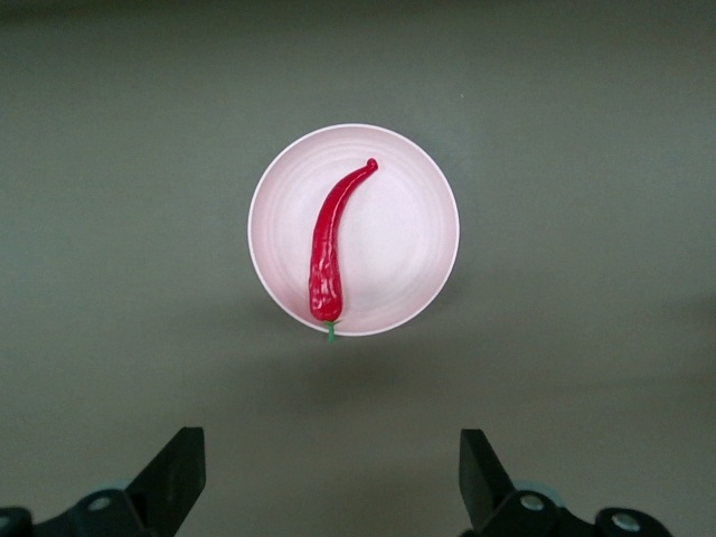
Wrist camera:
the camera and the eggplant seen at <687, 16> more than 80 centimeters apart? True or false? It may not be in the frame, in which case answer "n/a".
n/a
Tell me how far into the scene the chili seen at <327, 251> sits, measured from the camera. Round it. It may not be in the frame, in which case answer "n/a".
Roughly 41 centimeters from the viewpoint.
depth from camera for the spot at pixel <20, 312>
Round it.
Approximately 42 centimeters.
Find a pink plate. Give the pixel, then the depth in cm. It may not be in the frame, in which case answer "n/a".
<403, 246>, 43 centimeters
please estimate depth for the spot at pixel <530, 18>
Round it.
The depth is 42 centimeters.
